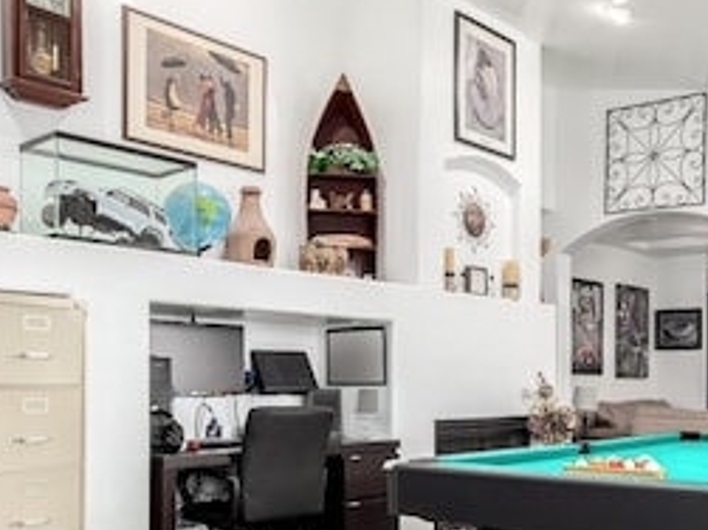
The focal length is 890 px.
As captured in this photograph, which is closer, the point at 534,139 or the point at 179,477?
the point at 179,477

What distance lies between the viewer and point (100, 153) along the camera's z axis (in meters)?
4.36

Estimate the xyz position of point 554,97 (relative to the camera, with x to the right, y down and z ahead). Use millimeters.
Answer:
(1775, -1436, 7865)

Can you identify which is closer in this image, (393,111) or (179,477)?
(179,477)

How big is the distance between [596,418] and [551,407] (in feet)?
6.02

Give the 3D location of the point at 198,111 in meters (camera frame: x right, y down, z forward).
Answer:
(-0.82, -0.80, 5.12)

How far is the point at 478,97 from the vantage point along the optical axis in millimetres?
6093

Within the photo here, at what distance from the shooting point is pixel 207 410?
4.78m

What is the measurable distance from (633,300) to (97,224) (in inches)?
297

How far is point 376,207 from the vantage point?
5.75 meters

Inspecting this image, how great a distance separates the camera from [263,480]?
4.13 m

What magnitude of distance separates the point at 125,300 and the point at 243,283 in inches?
26.5

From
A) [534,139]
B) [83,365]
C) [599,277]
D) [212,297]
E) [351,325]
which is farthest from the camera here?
[599,277]

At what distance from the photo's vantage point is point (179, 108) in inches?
198

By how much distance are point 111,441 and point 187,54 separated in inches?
87.3

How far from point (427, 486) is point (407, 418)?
8.34 feet

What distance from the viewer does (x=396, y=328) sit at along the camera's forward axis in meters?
5.27

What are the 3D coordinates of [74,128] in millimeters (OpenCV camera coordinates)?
(-1320, -628, 4596)

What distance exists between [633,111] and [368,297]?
3628 millimetres

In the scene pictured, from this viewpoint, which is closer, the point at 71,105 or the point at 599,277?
the point at 71,105

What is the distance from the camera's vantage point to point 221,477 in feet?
14.9

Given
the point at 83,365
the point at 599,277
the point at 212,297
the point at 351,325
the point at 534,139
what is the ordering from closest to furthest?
the point at 83,365 → the point at 212,297 → the point at 351,325 → the point at 534,139 → the point at 599,277

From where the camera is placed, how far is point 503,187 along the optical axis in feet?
21.2
